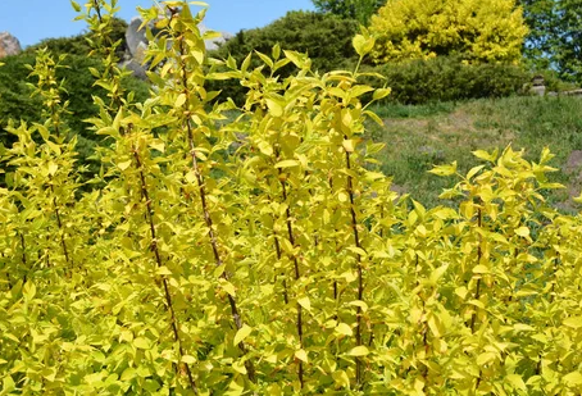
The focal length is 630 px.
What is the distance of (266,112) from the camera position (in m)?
2.30

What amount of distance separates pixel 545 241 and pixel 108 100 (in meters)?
5.59

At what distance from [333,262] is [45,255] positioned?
1.54m

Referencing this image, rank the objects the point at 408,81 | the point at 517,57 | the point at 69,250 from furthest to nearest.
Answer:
1. the point at 517,57
2. the point at 408,81
3. the point at 69,250

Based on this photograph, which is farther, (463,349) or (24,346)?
(24,346)

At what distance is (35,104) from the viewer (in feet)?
20.8

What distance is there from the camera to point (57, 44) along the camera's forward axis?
2347cm

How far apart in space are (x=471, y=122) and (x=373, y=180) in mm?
10284

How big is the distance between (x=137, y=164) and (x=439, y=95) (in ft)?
42.1

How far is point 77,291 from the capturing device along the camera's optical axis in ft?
9.55

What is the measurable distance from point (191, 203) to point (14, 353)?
979 mm

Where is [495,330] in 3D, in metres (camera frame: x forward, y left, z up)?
(2.14, -0.69, -0.44)

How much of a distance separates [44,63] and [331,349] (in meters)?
3.00

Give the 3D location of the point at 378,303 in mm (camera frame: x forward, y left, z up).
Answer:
(2378, -330, -395)

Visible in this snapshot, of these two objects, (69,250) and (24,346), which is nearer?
(24,346)

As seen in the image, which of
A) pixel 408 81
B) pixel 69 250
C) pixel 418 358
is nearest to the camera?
pixel 418 358

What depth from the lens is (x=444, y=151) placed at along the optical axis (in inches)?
402

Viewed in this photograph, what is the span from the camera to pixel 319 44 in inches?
705

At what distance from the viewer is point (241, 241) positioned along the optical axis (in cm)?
216

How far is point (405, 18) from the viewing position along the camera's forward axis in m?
18.4

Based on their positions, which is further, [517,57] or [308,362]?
[517,57]

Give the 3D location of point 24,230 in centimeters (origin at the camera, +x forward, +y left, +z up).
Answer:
(285, 122, -15)

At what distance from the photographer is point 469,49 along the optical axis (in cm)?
1824
